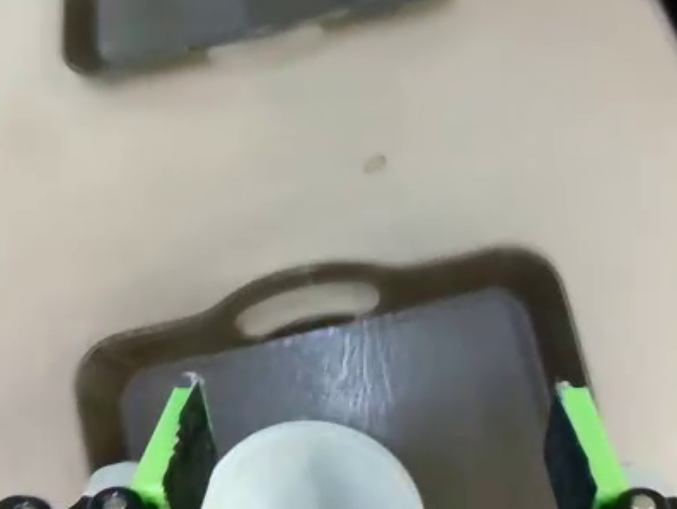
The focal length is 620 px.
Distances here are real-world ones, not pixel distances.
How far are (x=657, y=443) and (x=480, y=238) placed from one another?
0.166 m

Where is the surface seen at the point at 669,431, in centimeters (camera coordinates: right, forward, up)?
(19.6, 32.4, -10.8)

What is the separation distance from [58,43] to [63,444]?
29.0cm

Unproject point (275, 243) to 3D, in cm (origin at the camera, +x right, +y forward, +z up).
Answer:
(-3.8, 37.1, 0.6)

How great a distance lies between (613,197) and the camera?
35.8 centimetres

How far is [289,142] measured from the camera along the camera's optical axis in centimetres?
38.6

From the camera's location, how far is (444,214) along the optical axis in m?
0.366

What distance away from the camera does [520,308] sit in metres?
0.347

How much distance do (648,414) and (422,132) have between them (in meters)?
0.223

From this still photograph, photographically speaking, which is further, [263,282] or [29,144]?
[29,144]

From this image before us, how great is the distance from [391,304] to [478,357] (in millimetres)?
59

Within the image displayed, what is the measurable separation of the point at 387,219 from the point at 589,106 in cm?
15.3

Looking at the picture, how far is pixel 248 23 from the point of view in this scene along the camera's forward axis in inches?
16.13

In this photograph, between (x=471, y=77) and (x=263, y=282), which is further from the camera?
(x=471, y=77)

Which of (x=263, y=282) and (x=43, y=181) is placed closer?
(x=263, y=282)

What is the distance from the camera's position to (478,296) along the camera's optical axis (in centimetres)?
35.2

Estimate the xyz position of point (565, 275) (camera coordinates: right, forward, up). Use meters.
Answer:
(0.134, 0.351, -0.014)

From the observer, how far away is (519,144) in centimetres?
37.2

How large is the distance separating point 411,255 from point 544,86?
144mm

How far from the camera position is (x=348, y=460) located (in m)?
0.302

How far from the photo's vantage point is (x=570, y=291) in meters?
0.348
